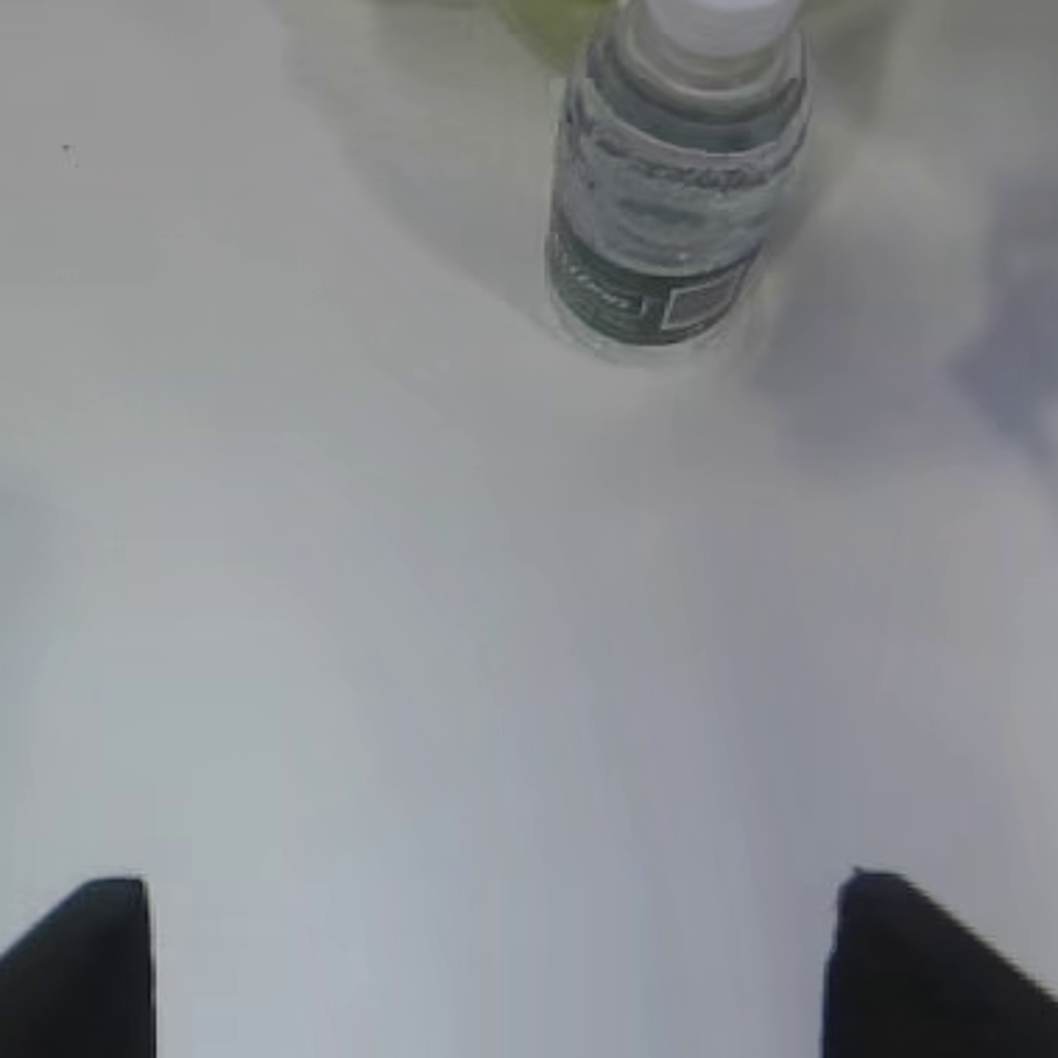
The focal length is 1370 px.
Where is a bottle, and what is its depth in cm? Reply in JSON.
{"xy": [688, 87], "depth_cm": 28.7}
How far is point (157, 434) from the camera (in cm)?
43.3
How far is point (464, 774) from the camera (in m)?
0.414
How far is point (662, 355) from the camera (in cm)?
41.8
